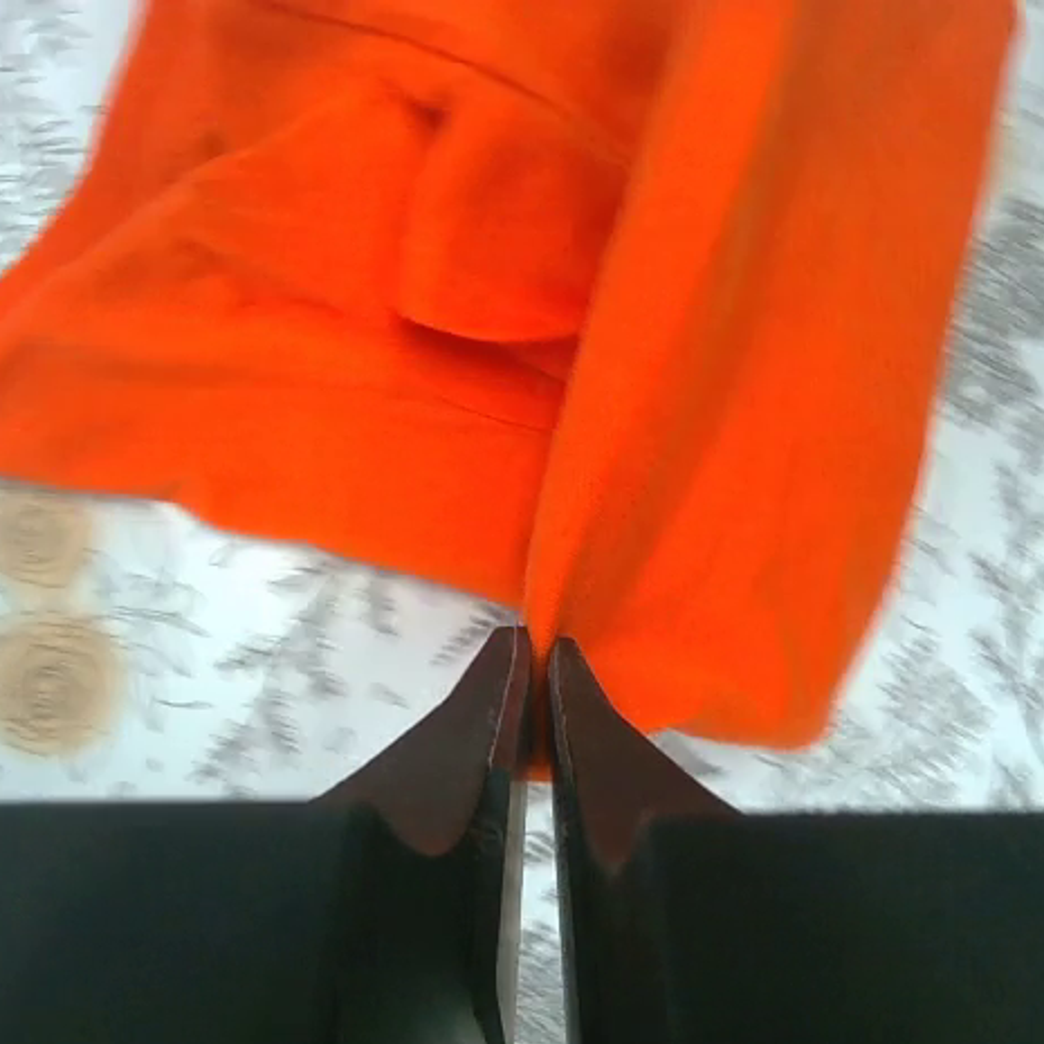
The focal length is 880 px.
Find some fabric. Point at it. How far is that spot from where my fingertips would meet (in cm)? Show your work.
Where the fingertips would meet: at (533, 653), depth ≈ 14.9 cm
Fabric: at (522, 281), depth ≈ 23.2 cm
Forward = object depth - fingertip depth = 23.2 - 14.9 = 8.3 cm
Right of the fingertips ≈ -0.4 cm
Down from the fingertips ≈ -8.8 cm
Straight-line distance = √(forward² + right² + down²) = √(8.3² + (-0.4)² + (-8.8)²) = 12.1 cm
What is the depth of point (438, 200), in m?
0.230
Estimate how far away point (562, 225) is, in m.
0.232
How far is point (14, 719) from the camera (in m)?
0.241
